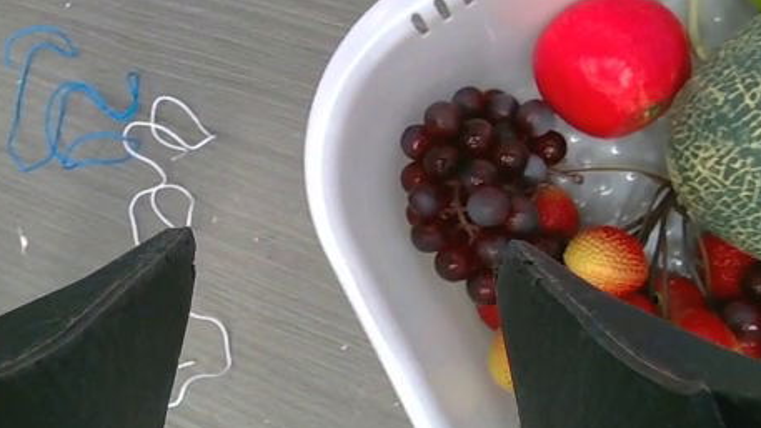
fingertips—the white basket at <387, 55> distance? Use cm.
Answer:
15.6 cm
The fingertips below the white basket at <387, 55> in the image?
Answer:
yes
